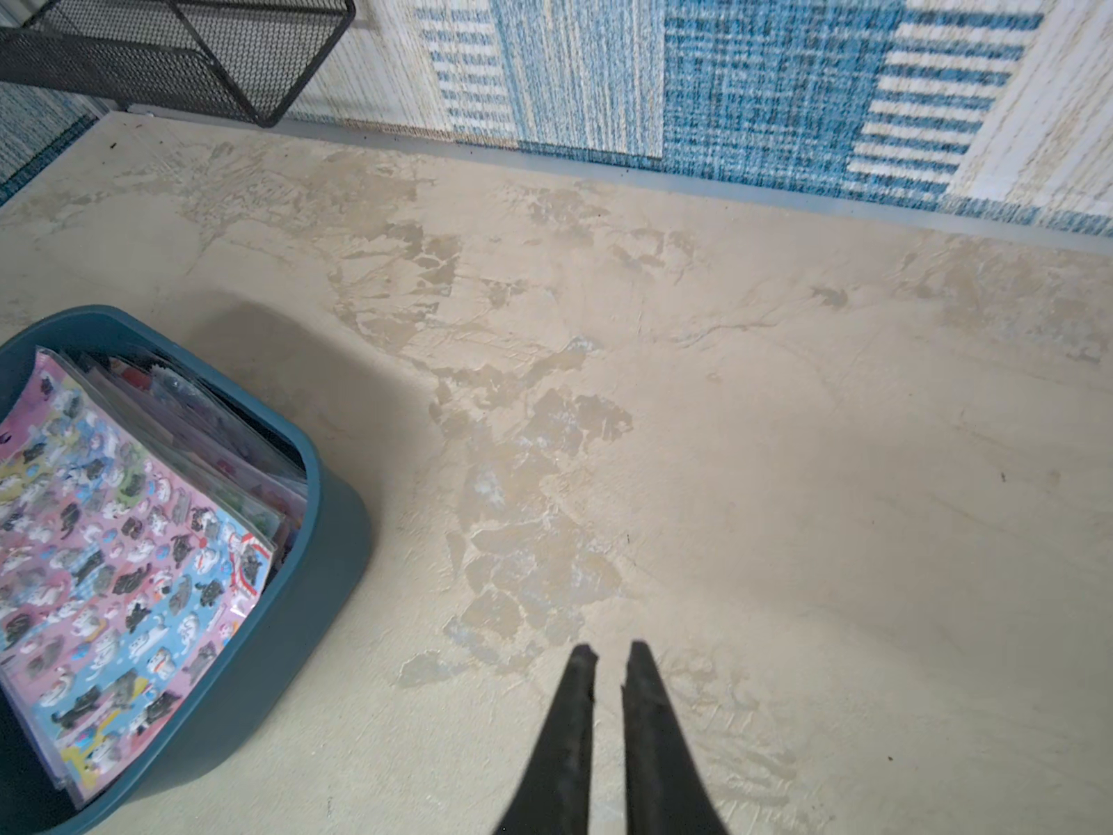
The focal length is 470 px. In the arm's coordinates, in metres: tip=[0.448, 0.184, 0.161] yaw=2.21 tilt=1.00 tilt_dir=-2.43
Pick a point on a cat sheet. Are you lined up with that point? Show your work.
Cat sheet: at (110, 572)
Going straight down, the gripper lands at: (642, 700)
Error right in the picture ≈ -0.244 m
Error up in the picture ≈ 0.044 m
Picture right, in the arm's axes = (cos(yaw), sin(yaw)) = (cos(2.21), sin(2.21)) = (-0.597, 0.803)
Picture up, in the arm's axes = (-sin(yaw), cos(yaw)) = (-0.803, -0.597)
Move = error right * picture right + error up * picture up = -0.244 * (-0.597, 0.803) + 0.044 * (-0.803, -0.597) = (0.110, -0.222) m
Target = tip + move = (0.448, 0.184) + (0.110, -0.222) = (0.558, -0.038) m
Distance to move = sqrt(0.110^2 + (-0.222)^2) = 0.248 m
Lined up (within 0.02 m)? 0.248 >= 0.02, so no
